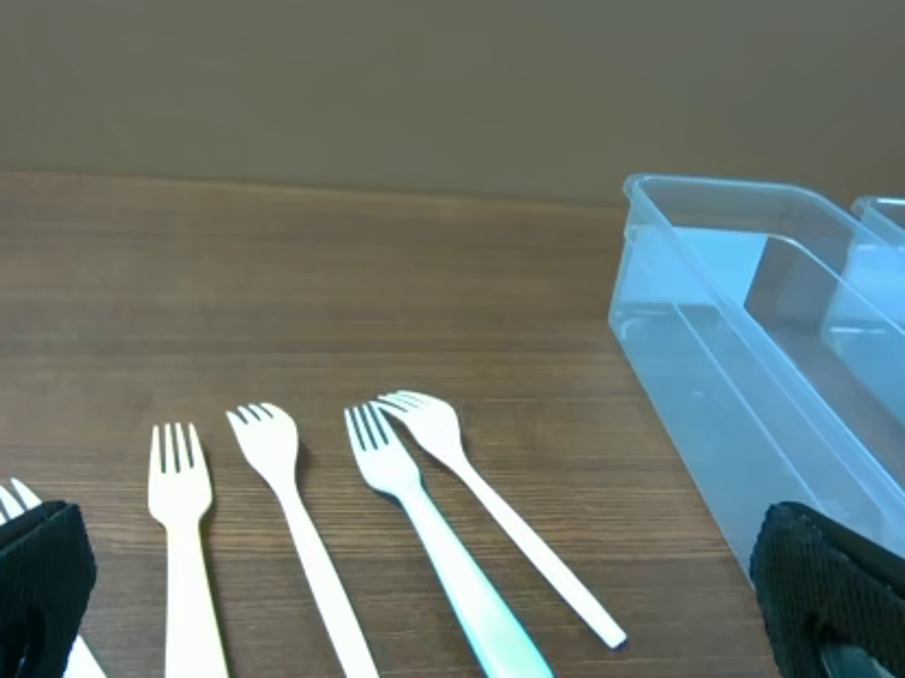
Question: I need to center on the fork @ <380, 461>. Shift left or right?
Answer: left

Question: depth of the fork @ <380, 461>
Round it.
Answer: 0.34 meters

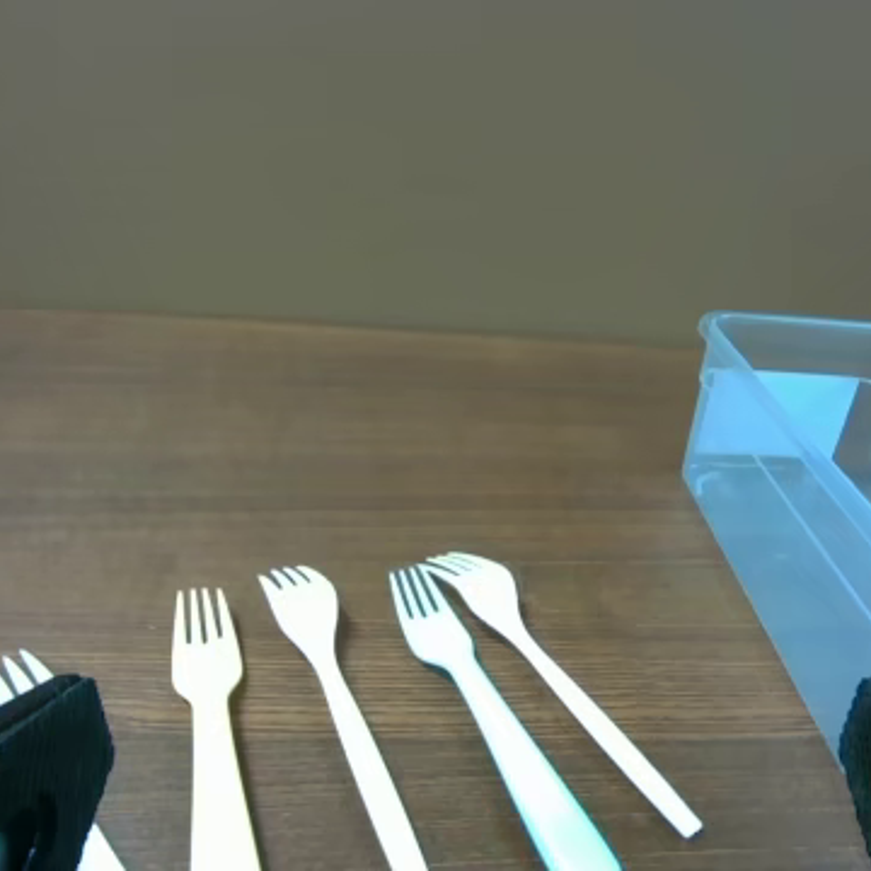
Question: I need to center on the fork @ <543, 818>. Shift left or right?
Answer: right

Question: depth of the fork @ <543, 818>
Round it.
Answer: 0.26 meters

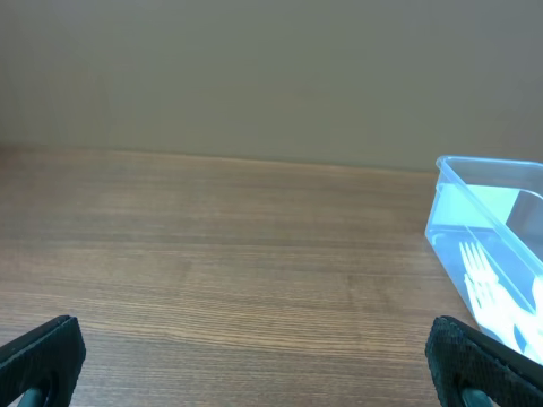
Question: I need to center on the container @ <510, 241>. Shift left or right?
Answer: right

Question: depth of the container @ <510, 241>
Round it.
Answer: 0.28 meters

